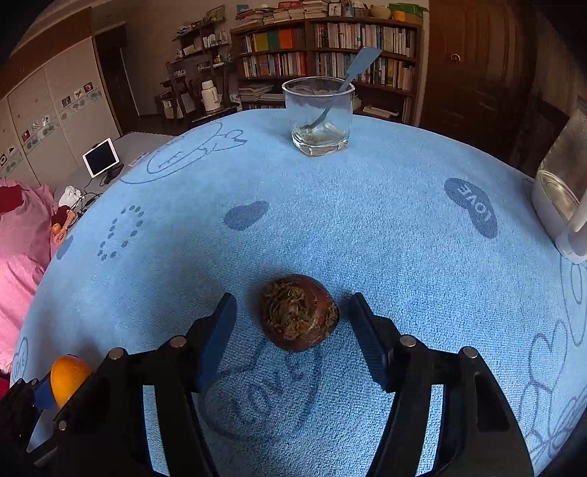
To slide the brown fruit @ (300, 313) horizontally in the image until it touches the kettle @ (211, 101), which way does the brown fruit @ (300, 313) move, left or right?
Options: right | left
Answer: left
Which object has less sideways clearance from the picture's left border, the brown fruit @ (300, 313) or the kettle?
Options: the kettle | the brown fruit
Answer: the kettle
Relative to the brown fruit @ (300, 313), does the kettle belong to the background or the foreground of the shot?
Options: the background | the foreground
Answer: the background
